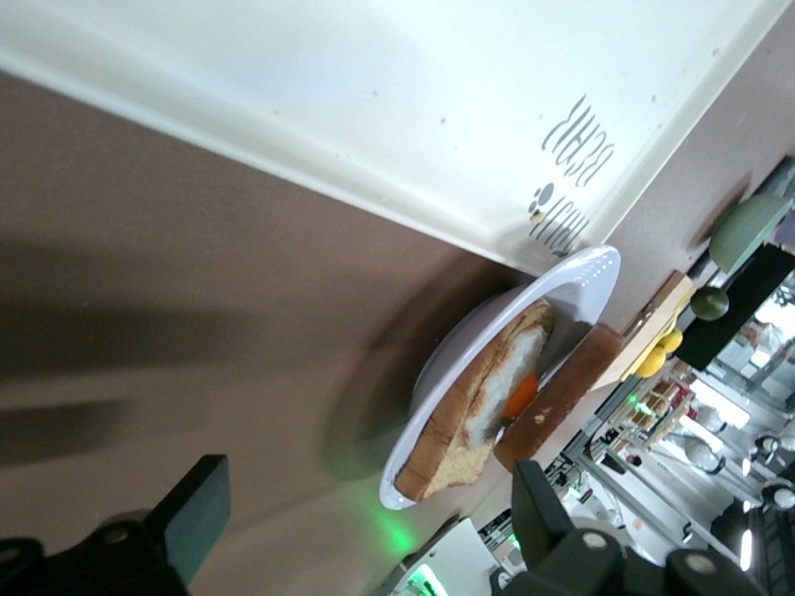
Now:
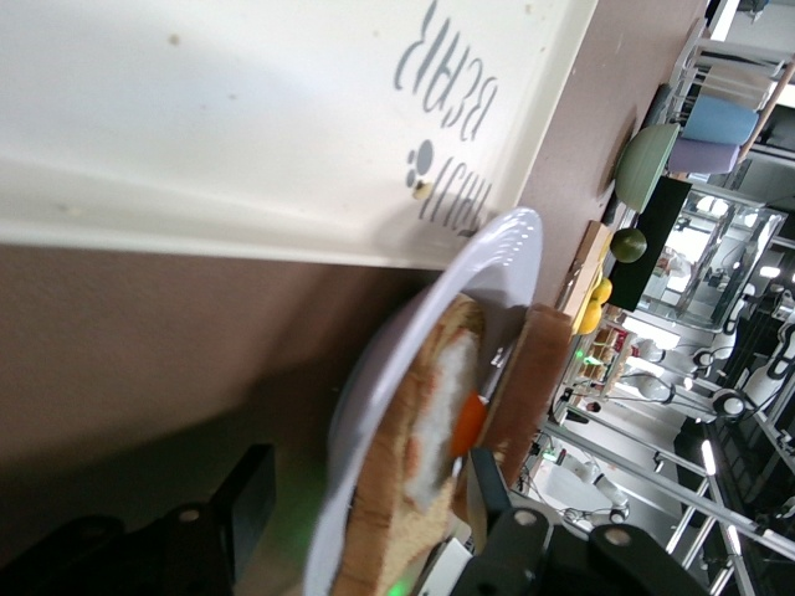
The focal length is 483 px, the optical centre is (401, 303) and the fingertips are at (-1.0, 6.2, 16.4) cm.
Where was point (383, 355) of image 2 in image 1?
[478, 324]
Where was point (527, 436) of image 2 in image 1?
[566, 409]
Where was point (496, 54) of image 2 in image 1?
[619, 128]
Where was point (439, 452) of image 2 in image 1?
[496, 406]
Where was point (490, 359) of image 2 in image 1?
[550, 355]
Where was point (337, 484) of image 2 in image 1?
[419, 407]
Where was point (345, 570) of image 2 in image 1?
[411, 465]
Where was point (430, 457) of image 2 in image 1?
[490, 407]
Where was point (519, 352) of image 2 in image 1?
[576, 349]
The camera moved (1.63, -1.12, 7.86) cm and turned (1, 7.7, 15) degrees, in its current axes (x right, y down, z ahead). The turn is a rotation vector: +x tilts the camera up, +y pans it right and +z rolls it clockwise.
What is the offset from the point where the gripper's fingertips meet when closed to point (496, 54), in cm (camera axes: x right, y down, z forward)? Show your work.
Match in image 1: (619, 128)
Lens distortion: small
Without the rotation = (619, 128) rotated by (-1, -7.7, -15) degrees = (496, 105)
Disparity in y = 105 - 54 = 51 px
Pixels from centre = 105 - 303 = -198 px
Depth = (focal length * move down - pixels from centre * move ahead) / disparity = (483 * (-1.12) - (-198) * 7.86) / 51 = (-540.96 - (-1556.28)) / 51 = 1015.32 / 51 = 19.9 cm
Right of the camera = (x - centre x) * depth / focal length = (496 - 401) * 19.9 / 483 = 3.9 cm
Down from the camera = (y - centre y) * depth / focal length = (54 - 303) * 19.9 / 483 = -10.3 cm
Offset = (right, down, depth) - fingertips = (3.9, -10.3, 19.9) - (-1.0, 6.2, 16.4) = (4.9, -16.5, 3.5) cm
If I closed now, would that point be between the fingertips? no
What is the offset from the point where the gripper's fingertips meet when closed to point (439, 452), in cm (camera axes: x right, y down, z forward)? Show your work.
Match in image 1: (496, 406)
Lens distortion: small
Without the rotation = (496, 406) rotated by (-1, -7.7, -15) degrees = (455, 393)
Disparity in y = 393 - 452 = -59 px
Pixels from centre = 393 - 303 = 90 px
Depth = (focal length * move down - pixels from centre * move ahead) / disparity = (483 * (-1.12) - 90 * 7.86) / (-59) = (-540.96 - 707.4) / (-59) = -1248.36 / (-59) = 21.2 cm
Right of the camera = (x - centre x) * depth / focal length = (439 - 401) * 21.2 / 483 = 1.7 cm
Down from the camera = (y - centre y) * depth / focal length = (452 - 303) * 21.2 / 483 = 6.5 cm
Offset = (right, down, depth) - fingertips = (1.7, 6.5, 21.2) - (-1.0, 6.2, 16.4) = (2.7, 0.3, 4.8) cm
If I closed now, would that point be between the fingertips? no
